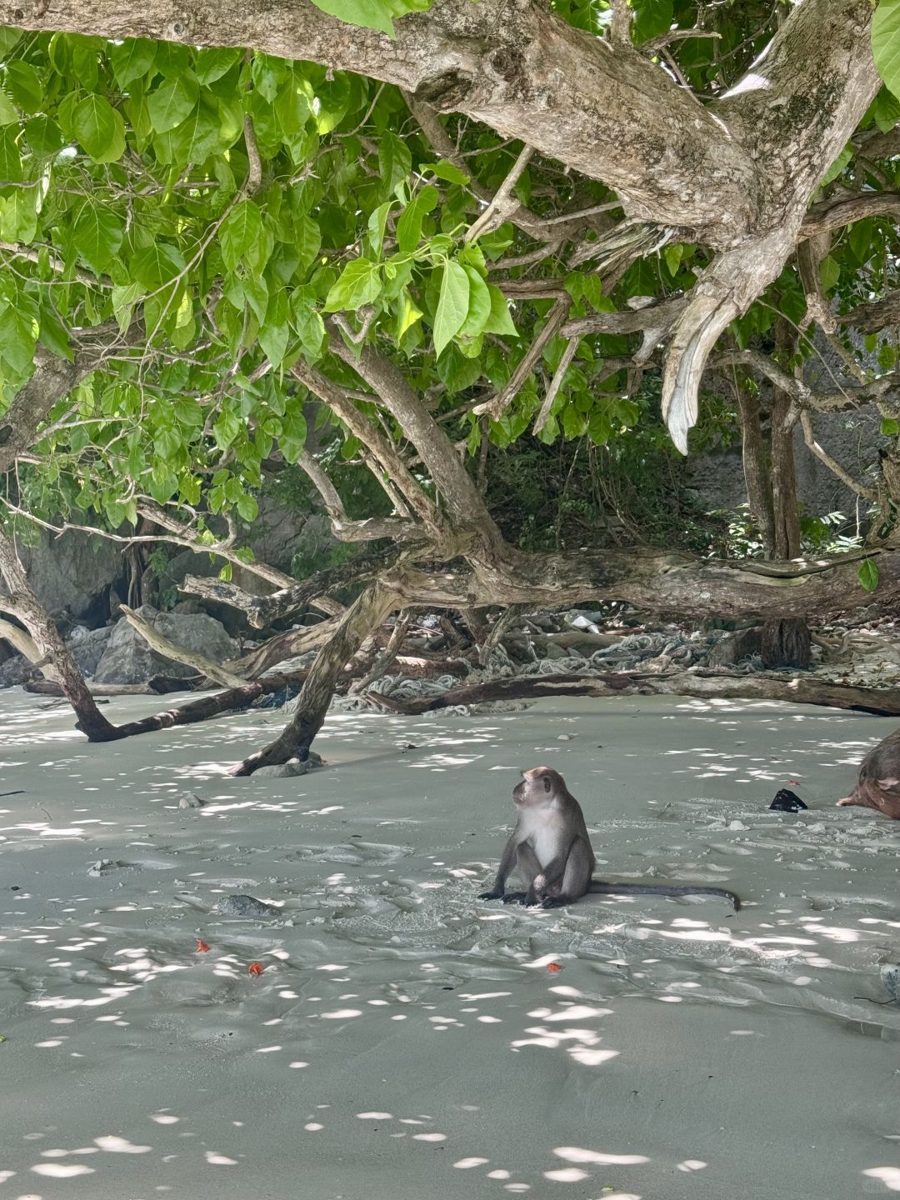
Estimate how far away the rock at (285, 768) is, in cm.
681.2
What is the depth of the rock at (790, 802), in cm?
521.5
